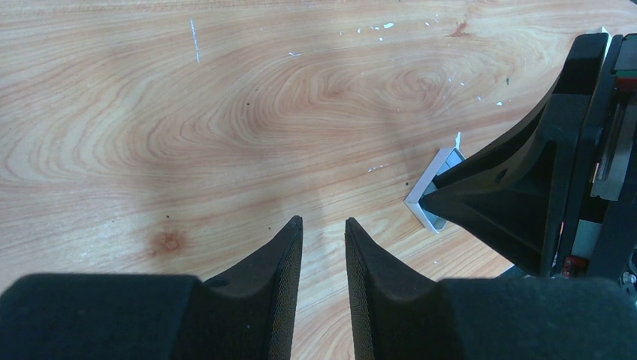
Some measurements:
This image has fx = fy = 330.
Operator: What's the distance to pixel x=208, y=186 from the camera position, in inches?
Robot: Somewhere near 6.6 inches.
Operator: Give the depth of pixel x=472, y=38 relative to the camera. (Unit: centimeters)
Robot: The camera is 26.7 centimeters from pixel x=472, y=38.
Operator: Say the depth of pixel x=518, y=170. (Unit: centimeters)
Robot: Close to 12.6 centimeters.
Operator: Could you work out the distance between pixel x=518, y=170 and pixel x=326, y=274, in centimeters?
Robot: That's roughly 11.9 centimeters.
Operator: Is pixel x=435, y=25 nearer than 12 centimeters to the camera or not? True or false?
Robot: False.
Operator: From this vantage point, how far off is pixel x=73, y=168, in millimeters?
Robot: Depth: 142 millimeters.
